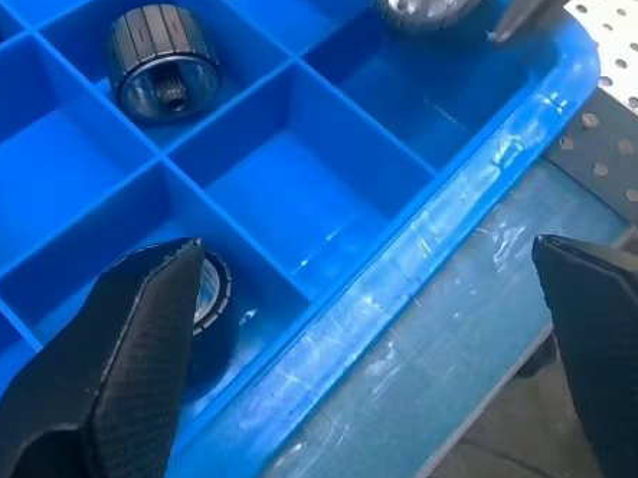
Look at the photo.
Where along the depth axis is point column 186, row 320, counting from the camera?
9.3 cm
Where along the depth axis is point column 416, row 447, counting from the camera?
16.8 cm
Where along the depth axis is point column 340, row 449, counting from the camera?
16.5 cm
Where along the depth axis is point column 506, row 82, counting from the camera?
18.3 cm
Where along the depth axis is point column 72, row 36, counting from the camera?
16.7 cm
